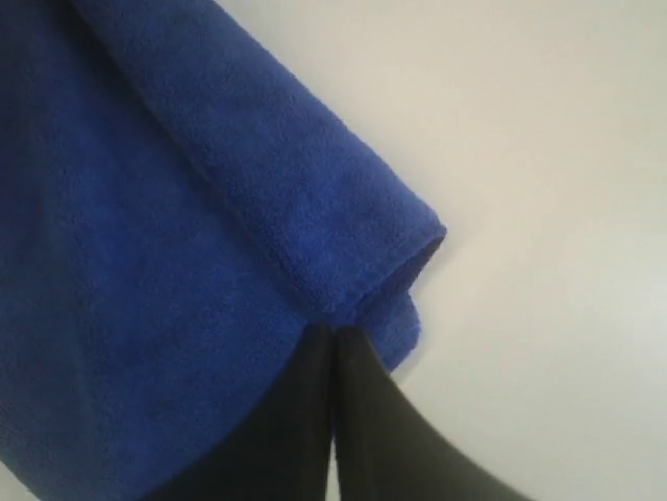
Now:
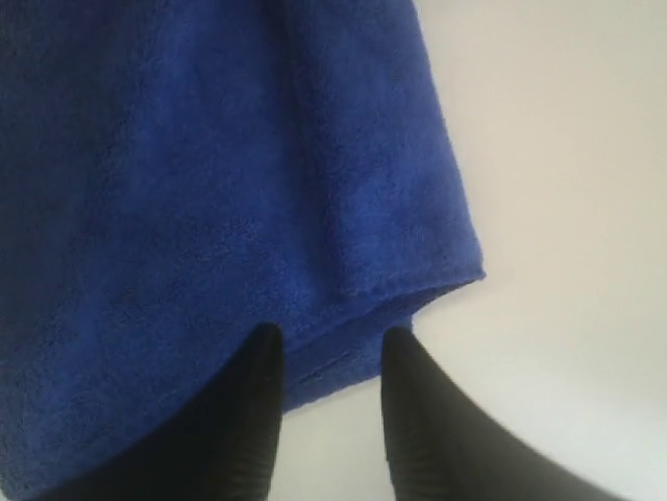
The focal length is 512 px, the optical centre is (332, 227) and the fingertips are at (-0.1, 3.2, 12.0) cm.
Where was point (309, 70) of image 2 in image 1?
[197, 153]
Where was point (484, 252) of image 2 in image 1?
[435, 209]
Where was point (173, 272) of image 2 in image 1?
[186, 368]
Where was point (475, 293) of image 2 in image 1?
[456, 246]
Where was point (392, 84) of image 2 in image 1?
[272, 121]
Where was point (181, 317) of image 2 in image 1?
[210, 400]
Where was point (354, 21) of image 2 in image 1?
[212, 92]
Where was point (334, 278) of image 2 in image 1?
[310, 305]
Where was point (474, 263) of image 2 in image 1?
[427, 225]
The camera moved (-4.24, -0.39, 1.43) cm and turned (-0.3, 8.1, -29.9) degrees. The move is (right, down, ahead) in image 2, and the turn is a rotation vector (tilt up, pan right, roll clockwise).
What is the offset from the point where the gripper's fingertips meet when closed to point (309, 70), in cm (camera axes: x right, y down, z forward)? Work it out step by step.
In image 1: (197, 153)
Lens distortion: small
Without the rotation = (197, 153) rotated by (0.3, -8.1, 29.9) degrees = (179, 68)
Shift in x = 179 − 309 = -130 px
Pixels from centre = 179 − 332 = -153 px
Depth = (focal length × move right − pixels from centre × move ahead) ÷ shift = (512 × (-4.24) − (-153) × 1.43) ÷ (-130) = (-2170.88 − (-218.79)) ÷ (-130) = -1952.09 ÷ (-130) = 15.0 cm
Right of the camera = (x − centre x) × depth ÷ focal length = (309 − 332) × 15.0 ÷ 512 = -0.7 cm
Down from the camera = (y − centre y) × depth ÷ focal length = (70 − 227) × 15.0 ÷ 512 = -4.6 cm
From the fingertips = (right, down, depth) − fingertips = (-0.7, -4.6, 15.0) − (-0.1, 3.2, 12.0) = (-0.6, -7.8, 3.0) cm
Between the fingers? no
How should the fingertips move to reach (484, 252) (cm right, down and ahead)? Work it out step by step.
In image 1: (435, 209)
Lens distortion: small
Without the rotation = (435, 209) rotated by (0.3, -8.1, 29.9) degrees = (361, 241)
Shift in x = 361 − 484 = -123 px
Pixels from centre = 361 − 332 = 29 px
Depth = (focal length × move right − pixels from centre × move ahead) ÷ shift = (512 × (-4.24) − 29 × 1.43) ÷ (-123) = (-2170.88 − 41.47) ÷ (-123) = -2212.35 ÷ (-123) = 18.0 cm
Right of the camera = (x − centre x) × depth ÷ focal length = (484 − 332) × 18.0 ÷ 512 = 5.3 cm
Down from the camera = (y − centre y) × depth ÷ focal length = (252 − 227) × 18.0 ÷ 512 = 0.9 cm
From the fingertips = (right, down, depth) − fingertips = (5.3, 0.9, 18.0) − (-0.1, 3.2, 12.0) = (5.4, -2.3, 6.0) cm
Between the fingers? no
